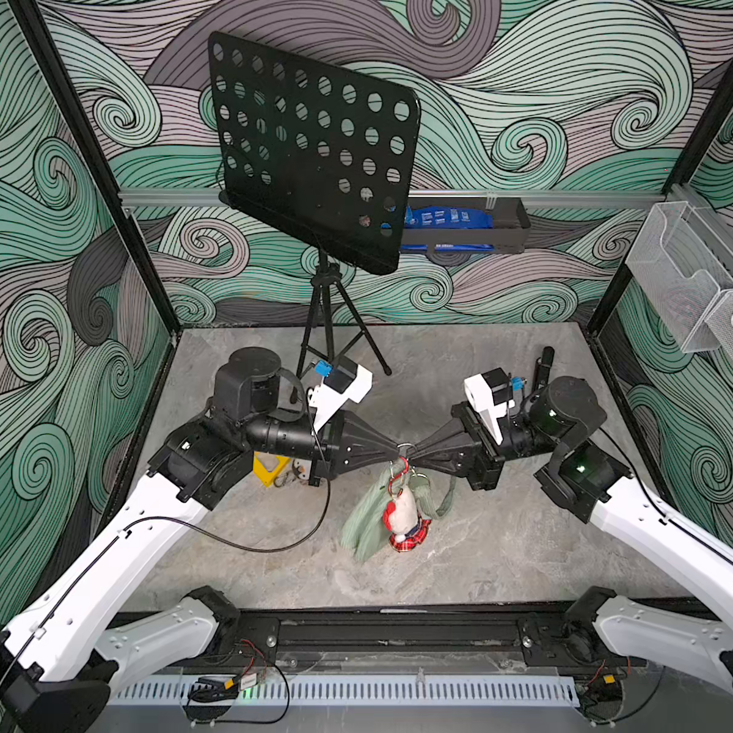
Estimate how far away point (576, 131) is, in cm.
88.3
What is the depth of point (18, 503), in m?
0.717
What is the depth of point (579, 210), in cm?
100.7
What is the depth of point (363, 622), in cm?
78.0
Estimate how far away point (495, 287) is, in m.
1.182
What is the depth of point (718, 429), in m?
0.855
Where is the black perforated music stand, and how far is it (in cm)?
(327, 155), 68.3 cm
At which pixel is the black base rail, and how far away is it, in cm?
(481, 638), 75.9 cm
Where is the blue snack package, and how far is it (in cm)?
(429, 217), 94.4 cm
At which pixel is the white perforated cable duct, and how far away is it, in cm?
(540, 689), 70.9 cm
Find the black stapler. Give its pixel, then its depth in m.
(544, 363), 1.104 m
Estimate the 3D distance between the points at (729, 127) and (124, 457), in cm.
141.4
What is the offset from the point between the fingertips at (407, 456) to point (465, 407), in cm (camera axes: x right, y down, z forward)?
7.8, -5.9, 2.4
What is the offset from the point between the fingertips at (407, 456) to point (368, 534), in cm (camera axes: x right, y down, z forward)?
-4.8, 9.9, 0.5
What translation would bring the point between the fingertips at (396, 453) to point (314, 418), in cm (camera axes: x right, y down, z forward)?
-9.7, -4.6, -2.5
